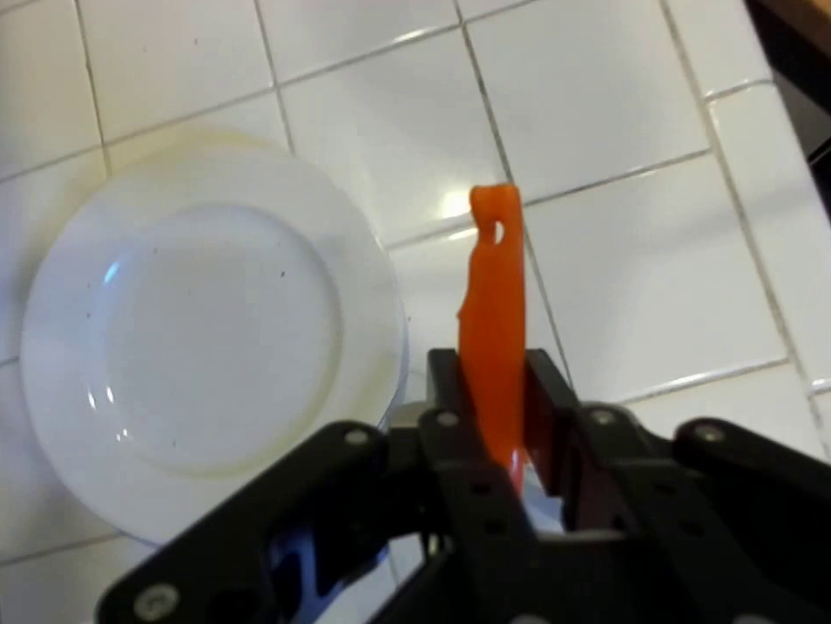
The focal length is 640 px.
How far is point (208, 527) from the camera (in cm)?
9.7
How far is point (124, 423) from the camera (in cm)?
34.5
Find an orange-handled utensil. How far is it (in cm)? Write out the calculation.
Pixel: (493, 311)
Opposite edges: (458, 337), (524, 336)
Size in the image = sqrt((524 - 458)**2 + (337 - 336)**2) = 66 px
Physical size ~ 1.6 cm
Depth = focal length * physical size / size in the image = 640 * 1.6 / 66 = 15.5 cm
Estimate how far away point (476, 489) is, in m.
0.098
